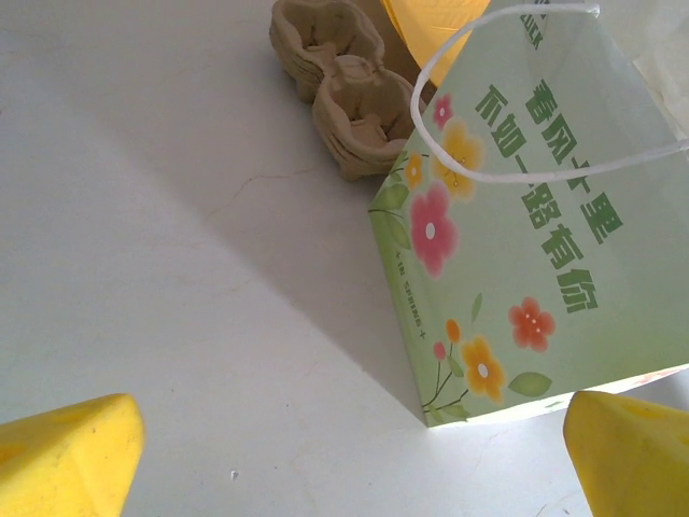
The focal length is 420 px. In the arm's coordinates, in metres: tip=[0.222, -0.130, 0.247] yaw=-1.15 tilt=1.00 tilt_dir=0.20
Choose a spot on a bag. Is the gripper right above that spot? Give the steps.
Bag: at (539, 284)
Going straight down, the gripper lands at: (241, 471)
Error right in the picture ~ 0.126 m
Error up in the picture ~ 0.081 m
Picture right, in the arm's axes = (cos(yaw), sin(yaw)) = (cos(-1.15), sin(-1.15)) = (0.408, -0.913)
Picture up, in the arm's axes = (-sin(yaw), cos(yaw)) = (0.913, 0.408)
Move = error right * picture right + error up * picture up = 0.126 * (0.408, -0.913) + 0.081 * (0.913, 0.408) = (0.125, -0.082) m
Target = tip + move = (0.222, -0.130) + (0.125, -0.082) = (0.347, -0.212) m
Length of the move = sqrt(0.125**2 + (-0.082)**2) = 0.149 m
Lined up (within 0.02 m)? 0.149 >= 0.02, so no
